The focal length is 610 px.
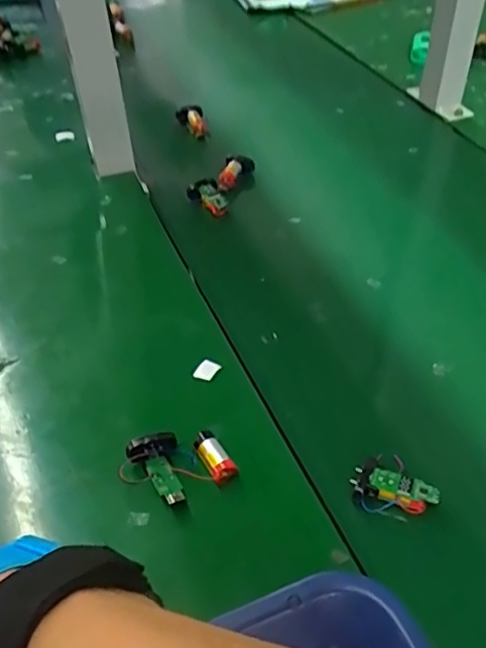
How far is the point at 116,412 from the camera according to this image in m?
0.44

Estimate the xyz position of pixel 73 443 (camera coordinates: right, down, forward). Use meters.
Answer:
(-0.117, 0.083, 0.420)

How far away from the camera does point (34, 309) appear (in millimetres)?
513

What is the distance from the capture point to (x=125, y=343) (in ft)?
1.63

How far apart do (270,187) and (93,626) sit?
56.1cm

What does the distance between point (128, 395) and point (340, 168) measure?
406 millimetres

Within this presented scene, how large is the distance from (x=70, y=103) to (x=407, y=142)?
42.9 centimetres

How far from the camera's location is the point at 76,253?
1.916 feet

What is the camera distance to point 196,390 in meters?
0.46

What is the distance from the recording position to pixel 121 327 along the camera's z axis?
50.8 cm

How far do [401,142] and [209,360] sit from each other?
17.24 inches

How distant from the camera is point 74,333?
495 millimetres

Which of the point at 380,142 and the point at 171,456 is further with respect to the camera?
the point at 380,142

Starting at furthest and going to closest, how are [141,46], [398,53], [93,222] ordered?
1. [141,46]
2. [398,53]
3. [93,222]

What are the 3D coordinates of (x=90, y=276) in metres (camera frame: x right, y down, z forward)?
(-0.138, -0.042, 0.562)

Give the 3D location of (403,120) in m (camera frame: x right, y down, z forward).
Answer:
(0.210, -0.265, 0.797)

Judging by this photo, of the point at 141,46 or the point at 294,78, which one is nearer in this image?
the point at 294,78

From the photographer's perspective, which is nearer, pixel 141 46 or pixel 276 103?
pixel 276 103

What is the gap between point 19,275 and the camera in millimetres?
543

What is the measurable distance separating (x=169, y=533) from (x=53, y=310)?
0.23 m

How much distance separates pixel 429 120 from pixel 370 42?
0.26 meters

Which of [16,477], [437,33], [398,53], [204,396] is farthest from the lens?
[398,53]

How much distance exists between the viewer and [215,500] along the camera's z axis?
38.4 cm
